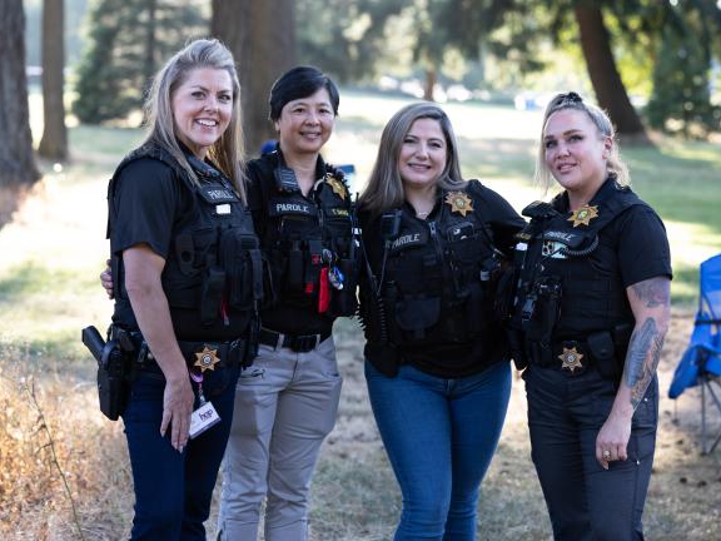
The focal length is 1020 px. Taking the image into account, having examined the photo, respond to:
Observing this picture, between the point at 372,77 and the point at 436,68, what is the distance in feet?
30.7

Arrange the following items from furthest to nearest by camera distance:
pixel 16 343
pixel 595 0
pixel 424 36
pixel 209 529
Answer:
pixel 424 36 → pixel 595 0 → pixel 16 343 → pixel 209 529

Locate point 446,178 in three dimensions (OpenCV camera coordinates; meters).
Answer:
(0.33, -0.35, 3.90)

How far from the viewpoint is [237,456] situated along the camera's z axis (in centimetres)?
379

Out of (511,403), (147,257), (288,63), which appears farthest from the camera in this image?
(288,63)

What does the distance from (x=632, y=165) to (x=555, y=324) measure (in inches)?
840

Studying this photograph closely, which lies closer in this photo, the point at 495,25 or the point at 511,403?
the point at 511,403

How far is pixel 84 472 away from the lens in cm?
491

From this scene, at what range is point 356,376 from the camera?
25.3 feet

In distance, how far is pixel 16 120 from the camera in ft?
42.6

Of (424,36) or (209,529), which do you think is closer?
(209,529)

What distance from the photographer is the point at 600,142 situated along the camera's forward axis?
3589mm

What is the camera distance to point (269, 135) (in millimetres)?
13140

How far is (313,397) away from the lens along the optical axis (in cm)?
385

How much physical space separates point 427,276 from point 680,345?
18.0 ft

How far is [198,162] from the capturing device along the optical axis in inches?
129

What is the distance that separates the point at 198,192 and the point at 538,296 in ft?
3.91

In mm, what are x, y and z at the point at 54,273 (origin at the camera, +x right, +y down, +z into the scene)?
(-3043, 31, 10183)

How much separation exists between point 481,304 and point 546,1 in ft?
85.9

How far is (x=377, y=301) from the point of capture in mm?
3759

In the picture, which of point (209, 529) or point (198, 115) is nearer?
point (198, 115)

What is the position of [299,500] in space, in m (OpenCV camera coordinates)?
(-0.23, 0.88, 3.92)

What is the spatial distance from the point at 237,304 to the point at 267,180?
0.68m
